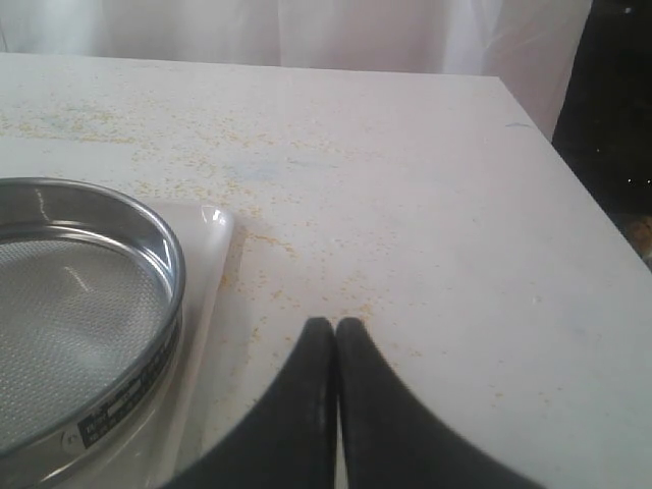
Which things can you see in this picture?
a round metal mesh sieve, a pale tray, a whitish tabletop, dark gripper fingers
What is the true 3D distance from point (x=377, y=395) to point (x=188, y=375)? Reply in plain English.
My estimate is 228 mm.
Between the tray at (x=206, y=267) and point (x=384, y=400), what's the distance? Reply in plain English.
Around 294 mm.
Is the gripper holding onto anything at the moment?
No, there is nothing to be seen in its grasp.
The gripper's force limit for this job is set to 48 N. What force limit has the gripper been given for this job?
The gripper's force limit is 48 N.
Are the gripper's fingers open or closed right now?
closed, or very nearly so
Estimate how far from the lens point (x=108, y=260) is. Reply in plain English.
Looks like 350 mm.
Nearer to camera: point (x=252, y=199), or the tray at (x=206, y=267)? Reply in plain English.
The tray at (x=206, y=267) is nearer the lens.
